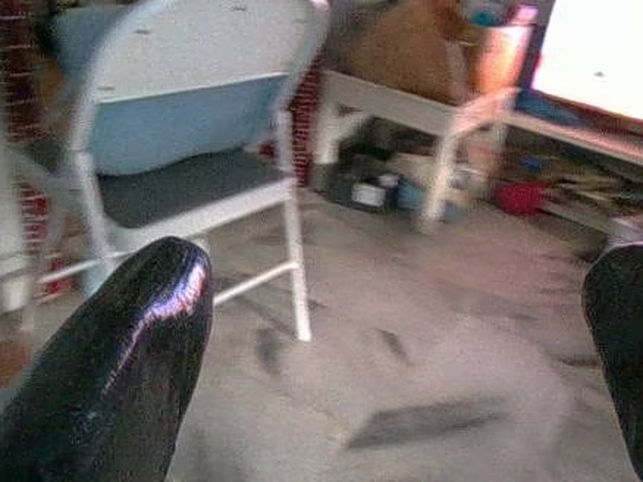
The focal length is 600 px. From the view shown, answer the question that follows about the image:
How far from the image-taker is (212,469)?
101.1cm

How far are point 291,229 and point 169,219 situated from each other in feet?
1.101

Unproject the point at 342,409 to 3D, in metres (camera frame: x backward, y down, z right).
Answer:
(-1.154, 0.328, 0.042)

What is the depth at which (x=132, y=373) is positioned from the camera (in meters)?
0.070

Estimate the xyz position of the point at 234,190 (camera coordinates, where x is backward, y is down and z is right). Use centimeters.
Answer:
(-105.5, -8.8, -15.2)

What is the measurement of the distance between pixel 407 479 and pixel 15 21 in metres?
1.071

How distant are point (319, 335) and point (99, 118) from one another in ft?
2.267

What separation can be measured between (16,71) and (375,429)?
3.094 ft

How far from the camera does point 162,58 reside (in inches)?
33.11

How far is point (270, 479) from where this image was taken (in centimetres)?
100.0

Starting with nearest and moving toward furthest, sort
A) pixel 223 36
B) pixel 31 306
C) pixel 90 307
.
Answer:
pixel 90 307 < pixel 223 36 < pixel 31 306

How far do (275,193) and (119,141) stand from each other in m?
0.298

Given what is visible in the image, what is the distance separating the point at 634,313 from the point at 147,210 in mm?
926

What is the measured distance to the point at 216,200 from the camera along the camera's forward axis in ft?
3.327

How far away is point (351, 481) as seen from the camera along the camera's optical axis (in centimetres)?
101.1

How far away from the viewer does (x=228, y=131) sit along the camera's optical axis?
1127 millimetres

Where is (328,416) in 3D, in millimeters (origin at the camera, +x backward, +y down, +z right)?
(-1132, 336, 13)

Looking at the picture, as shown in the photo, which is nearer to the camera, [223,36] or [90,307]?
[90,307]

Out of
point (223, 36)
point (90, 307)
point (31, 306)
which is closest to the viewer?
point (90, 307)

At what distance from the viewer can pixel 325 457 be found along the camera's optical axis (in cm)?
104.9

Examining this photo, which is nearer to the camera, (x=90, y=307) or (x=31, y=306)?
(x=90, y=307)

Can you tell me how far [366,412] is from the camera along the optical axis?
1152 millimetres
